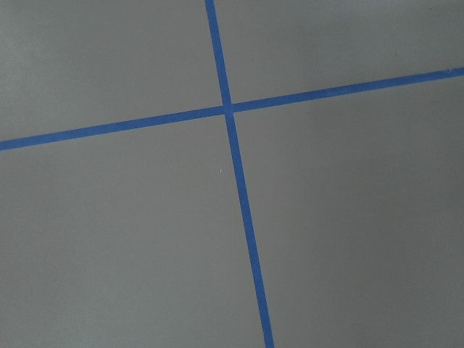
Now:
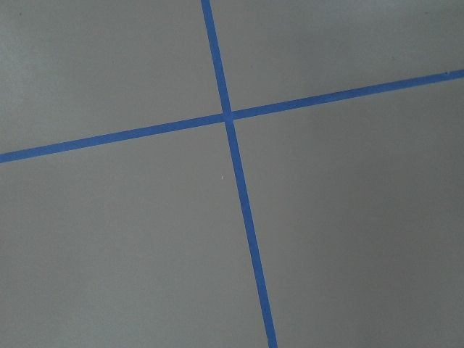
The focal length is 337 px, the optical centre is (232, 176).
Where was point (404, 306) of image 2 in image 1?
[399, 302]
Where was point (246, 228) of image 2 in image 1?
[244, 221]
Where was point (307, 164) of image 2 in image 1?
[306, 159]
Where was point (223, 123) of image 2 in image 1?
[223, 116]
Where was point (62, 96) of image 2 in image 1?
[60, 85]
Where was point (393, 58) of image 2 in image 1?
[396, 54]
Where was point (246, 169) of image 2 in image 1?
[245, 162]
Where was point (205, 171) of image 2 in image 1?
[204, 164]
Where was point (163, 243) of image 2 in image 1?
[160, 236]
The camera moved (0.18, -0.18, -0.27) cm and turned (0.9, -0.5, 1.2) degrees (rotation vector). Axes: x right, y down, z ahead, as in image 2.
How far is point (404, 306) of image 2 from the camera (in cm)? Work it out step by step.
Same point in image 1: (399, 302)
Lens distortion: small
Without the rotation = (399, 302) rotated by (-0.9, 0.5, -1.2) degrees = (406, 305)
Parallax in x = 406 − 404 = 2 px, too small to triangulate
Depth ≈ 38.0 cm
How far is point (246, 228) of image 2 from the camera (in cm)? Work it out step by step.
Same point in image 1: (244, 221)
Lens distortion: small
Without the rotation = (244, 221) rotated by (-0.9, 0.5, -1.2) degrees = (248, 226)
Parallax in x = 248 − 246 = 2 px, too small to triangulate
Depth ≈ 37.7 cm
